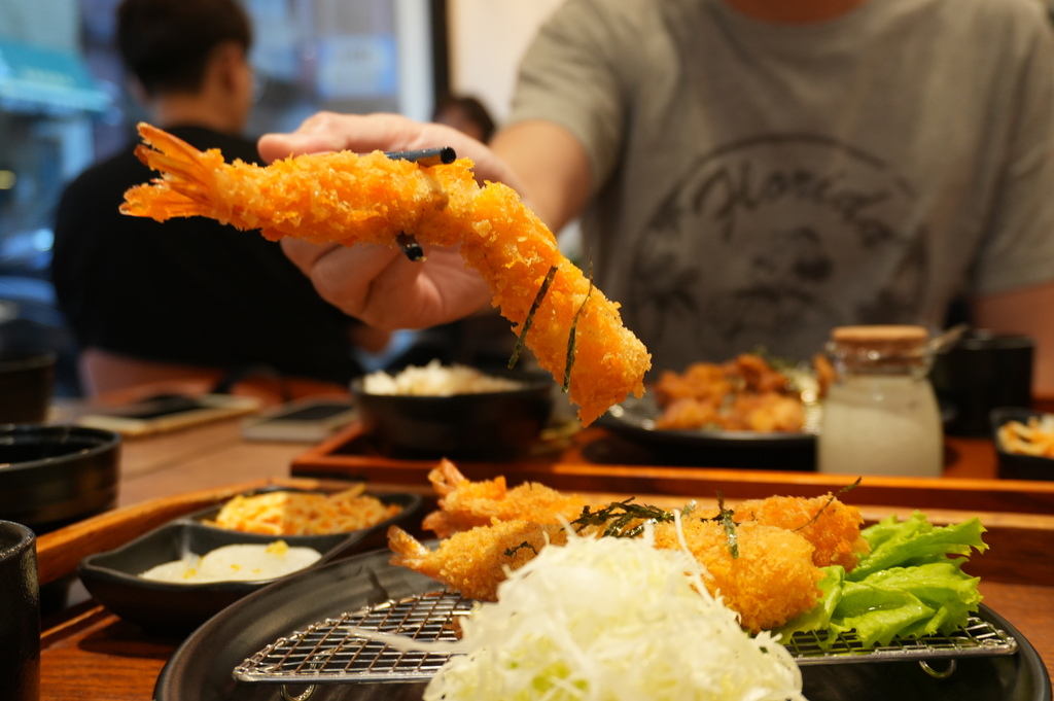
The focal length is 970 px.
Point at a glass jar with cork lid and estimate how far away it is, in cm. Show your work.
Location: (881, 405)
Edge pixels: (878, 325), (883, 474)
Size in pixels = √((883 − 878)² + (474 − 325)²) = 149 px
True size ≈ 9.4 cm
Depth = focal length × true size ÷ size in pixels = 970 × 9.4 ÷ 149 = 61.2 cm
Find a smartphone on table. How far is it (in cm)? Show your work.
Location: (301, 421)
Edge pixels: (242, 430), (354, 411)
Size in pixels = √((354 − 242)² + (430 − 411)²) = 114 px
True size ≈ 9.7 cm
Depth = focal length × true size ÷ size in pixels = 970 × 9.7 ÷ 114 = 82.5 cm
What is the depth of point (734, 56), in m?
0.940
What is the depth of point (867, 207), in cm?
93.2
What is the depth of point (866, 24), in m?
0.916
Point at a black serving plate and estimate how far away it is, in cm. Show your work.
Location: (205, 596)
Edge pixels: (91, 593), (416, 511)
Size in pixels = √((416 − 91)² + (593 − 511)²) = 335 px
True size ≈ 15.8 cm
Depth = focal length × true size ÷ size in pixels = 970 × 15.8 ÷ 335 = 45.7 cm
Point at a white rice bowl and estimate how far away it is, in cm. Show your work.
Location: (436, 381)
Edge pixels: (362, 381), (523, 385)
Size in pixels = √((523 − 362)² + (385 − 381)²) = 161 px
True size ≈ 12.2 cm
Depth = focal length × true size ÷ size in pixels = 970 × 12.2 ÷ 161 = 73.5 cm
